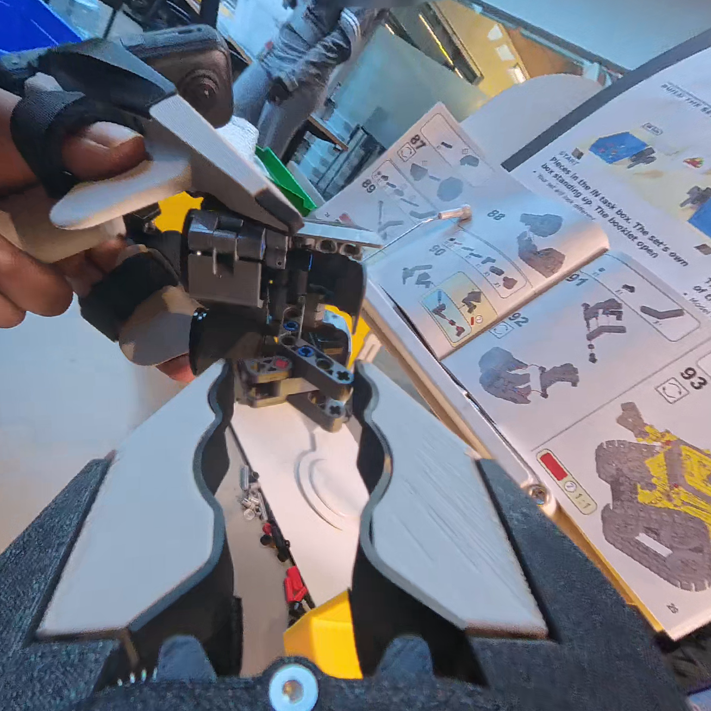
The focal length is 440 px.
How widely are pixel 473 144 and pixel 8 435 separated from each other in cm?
38.2

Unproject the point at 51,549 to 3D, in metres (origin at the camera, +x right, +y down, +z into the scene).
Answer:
(-0.051, 0.032, 0.063)

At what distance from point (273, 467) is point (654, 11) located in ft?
16.57

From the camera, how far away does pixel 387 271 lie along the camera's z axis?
0.34 meters

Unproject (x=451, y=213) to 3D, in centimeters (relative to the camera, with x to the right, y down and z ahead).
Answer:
(6.4, -9.8, 34.2)

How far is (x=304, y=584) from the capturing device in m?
0.29

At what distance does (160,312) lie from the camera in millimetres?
201

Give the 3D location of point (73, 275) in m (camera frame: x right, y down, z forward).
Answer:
(-0.132, -0.036, 0.193)

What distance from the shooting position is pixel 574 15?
442.6cm

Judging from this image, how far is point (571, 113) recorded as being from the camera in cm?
36.8

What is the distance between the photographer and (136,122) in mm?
150

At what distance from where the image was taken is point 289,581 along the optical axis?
28.4 centimetres

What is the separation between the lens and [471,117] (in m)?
0.39

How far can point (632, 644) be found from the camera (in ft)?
0.20
